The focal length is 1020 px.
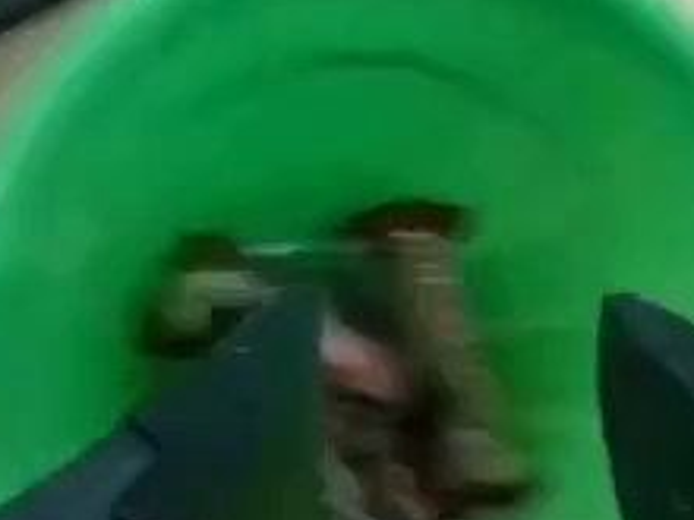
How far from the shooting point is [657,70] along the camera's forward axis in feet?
0.656

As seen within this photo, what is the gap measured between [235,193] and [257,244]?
0.022 meters

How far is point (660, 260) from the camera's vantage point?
0.234 m

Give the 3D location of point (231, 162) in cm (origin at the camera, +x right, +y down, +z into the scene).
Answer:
(-2.9, -2.5, 25.7)

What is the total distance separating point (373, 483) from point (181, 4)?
0.139 meters

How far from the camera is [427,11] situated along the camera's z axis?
0.687ft

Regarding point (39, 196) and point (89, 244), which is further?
point (89, 244)

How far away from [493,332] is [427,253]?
0.106 feet

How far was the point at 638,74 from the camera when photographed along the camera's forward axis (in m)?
0.204

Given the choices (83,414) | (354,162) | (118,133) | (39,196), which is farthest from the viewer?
(354,162)

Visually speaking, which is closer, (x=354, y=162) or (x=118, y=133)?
(x=118, y=133)

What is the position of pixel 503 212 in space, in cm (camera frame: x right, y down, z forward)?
(4.2, -1.3, 27.1)

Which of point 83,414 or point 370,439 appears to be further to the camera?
point 370,439

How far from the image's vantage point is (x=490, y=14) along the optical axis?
0.207 m

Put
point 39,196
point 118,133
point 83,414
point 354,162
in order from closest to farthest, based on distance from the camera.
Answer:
1. point 39,196
2. point 118,133
3. point 83,414
4. point 354,162

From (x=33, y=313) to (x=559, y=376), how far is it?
0.151 metres

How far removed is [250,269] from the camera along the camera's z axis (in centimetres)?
28.1

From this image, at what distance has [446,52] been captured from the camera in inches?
8.81

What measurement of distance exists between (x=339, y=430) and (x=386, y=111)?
0.084 meters

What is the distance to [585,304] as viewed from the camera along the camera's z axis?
0.267 meters

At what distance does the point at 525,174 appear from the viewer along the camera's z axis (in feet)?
0.837

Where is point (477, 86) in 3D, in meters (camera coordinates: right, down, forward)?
(0.030, -0.040, 0.233)
